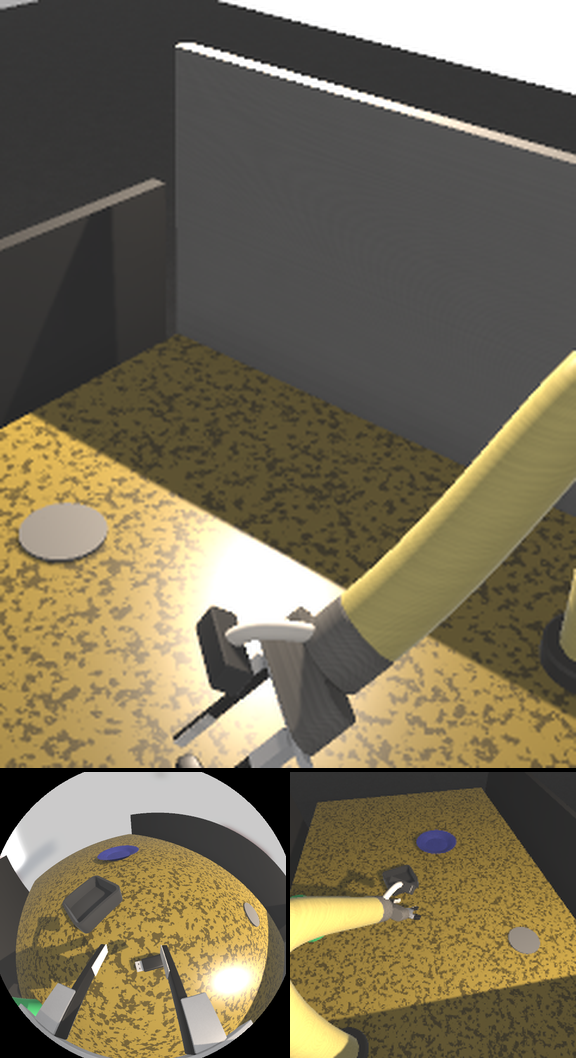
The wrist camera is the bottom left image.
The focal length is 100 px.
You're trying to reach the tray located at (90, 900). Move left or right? left
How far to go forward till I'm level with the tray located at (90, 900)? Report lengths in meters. 0.102
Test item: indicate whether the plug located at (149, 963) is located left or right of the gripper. right
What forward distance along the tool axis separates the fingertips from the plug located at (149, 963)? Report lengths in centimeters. 1.0
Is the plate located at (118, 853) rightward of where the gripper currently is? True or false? False.
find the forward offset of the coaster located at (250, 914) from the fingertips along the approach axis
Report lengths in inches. 2.5
